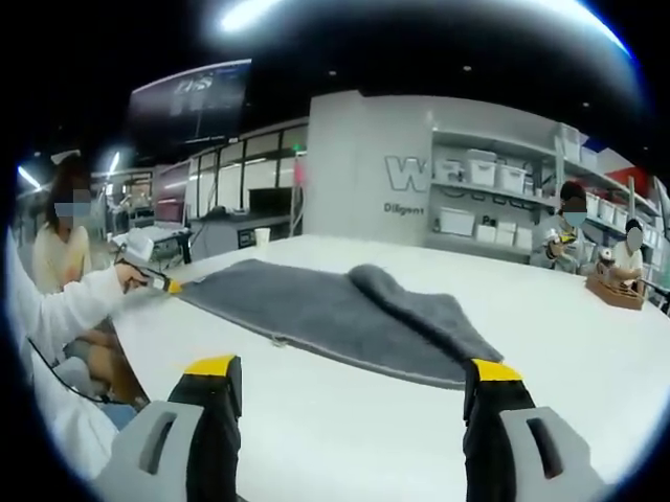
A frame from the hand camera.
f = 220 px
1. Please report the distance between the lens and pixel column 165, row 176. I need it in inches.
Roughly 24.9 inches from the viewpoint.
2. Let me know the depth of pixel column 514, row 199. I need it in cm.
Roughly 213.1 centimeters.
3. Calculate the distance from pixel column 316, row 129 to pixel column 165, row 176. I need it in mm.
I'd say 2573 millimeters.
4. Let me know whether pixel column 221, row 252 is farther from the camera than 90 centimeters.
yes
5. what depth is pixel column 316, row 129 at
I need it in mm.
The depth is 2703 millimeters.
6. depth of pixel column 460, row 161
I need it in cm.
It's about 225.3 centimeters away.
